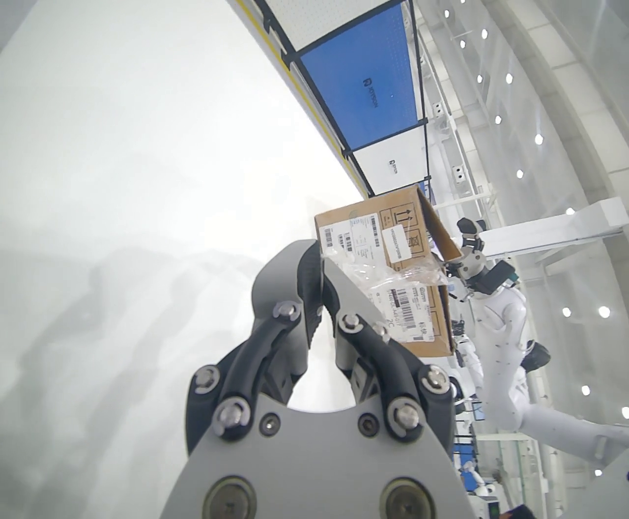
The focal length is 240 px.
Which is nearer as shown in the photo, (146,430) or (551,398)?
(146,430)

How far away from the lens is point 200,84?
8.35 inches

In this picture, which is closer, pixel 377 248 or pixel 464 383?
pixel 377 248

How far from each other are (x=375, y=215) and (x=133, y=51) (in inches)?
12.16

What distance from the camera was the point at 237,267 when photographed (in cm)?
21.4

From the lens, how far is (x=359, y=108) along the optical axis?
2.588m

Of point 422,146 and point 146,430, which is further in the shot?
point 422,146

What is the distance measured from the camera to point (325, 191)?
47.4 centimetres

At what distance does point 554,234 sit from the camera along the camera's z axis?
19.082 ft

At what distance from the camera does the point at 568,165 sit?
17.813 ft

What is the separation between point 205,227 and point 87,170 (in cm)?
8.1

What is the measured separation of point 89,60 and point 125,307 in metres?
0.152

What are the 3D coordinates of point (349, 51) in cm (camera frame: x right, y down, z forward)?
(25.1, -186.7, 202.8)

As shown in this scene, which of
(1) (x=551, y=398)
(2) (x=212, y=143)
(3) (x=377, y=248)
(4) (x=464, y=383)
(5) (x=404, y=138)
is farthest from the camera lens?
(1) (x=551, y=398)

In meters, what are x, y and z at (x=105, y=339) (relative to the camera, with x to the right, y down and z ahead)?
(-0.113, 0.042, 0.117)

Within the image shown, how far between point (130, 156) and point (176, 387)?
15.2 centimetres

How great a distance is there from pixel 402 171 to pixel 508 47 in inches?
249.56

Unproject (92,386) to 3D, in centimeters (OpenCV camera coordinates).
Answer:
(-11.3, 6.3, 10.8)

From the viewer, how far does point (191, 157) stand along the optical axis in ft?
0.624

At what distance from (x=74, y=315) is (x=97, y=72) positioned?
0.479 ft

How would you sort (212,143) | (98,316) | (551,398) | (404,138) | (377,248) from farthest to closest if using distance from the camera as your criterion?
(551,398) → (404,138) → (377,248) → (212,143) → (98,316)

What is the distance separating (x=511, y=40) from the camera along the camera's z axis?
5745mm

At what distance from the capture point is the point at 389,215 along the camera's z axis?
0.348 metres
